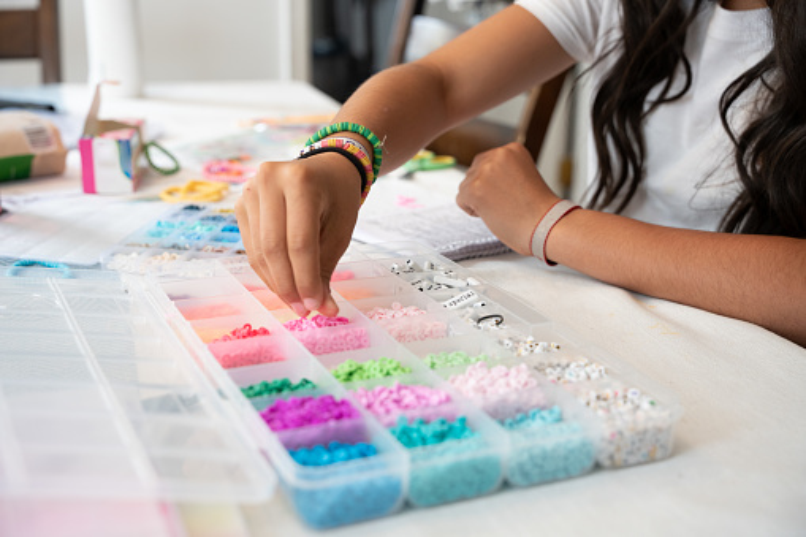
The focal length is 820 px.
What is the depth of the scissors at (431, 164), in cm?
128.4
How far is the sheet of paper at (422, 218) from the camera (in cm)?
97.4
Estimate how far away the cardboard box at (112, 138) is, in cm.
108.2
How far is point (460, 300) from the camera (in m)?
0.694
